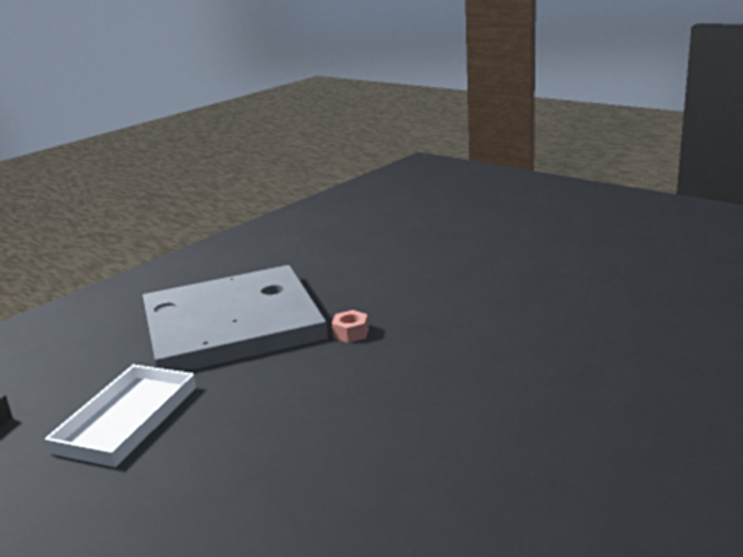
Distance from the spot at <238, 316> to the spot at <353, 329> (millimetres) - 145 millimetres
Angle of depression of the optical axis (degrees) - 25°
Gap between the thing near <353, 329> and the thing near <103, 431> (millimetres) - 173 millimetres
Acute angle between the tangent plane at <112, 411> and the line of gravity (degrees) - 89°
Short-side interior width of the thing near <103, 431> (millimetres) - 75 millimetres
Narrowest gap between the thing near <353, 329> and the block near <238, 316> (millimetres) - 7 millimetres
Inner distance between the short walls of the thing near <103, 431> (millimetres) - 138 millimetres
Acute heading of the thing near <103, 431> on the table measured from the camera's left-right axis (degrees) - 69°
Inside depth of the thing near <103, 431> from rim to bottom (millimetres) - 15 millimetres
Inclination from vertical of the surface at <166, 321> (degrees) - 88°
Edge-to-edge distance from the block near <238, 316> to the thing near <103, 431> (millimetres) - 8 millimetres
